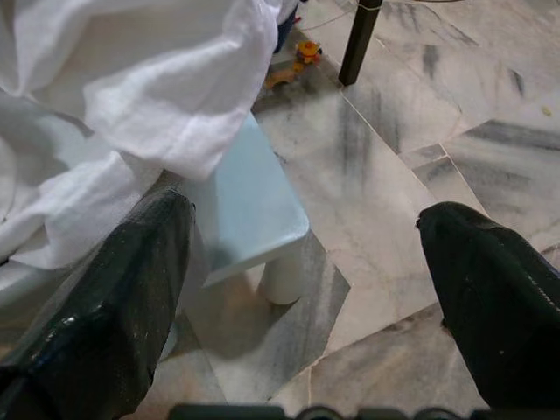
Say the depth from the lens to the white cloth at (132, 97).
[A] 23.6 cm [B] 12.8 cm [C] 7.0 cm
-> [B] 12.8 cm
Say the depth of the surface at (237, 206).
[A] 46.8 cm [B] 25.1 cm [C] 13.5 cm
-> [A] 46.8 cm
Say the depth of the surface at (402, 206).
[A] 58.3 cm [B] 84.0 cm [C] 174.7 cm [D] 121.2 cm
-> [B] 84.0 cm
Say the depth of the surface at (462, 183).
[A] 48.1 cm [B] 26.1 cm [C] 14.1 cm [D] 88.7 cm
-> [D] 88.7 cm
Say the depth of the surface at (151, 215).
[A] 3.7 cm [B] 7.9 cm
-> [B] 7.9 cm
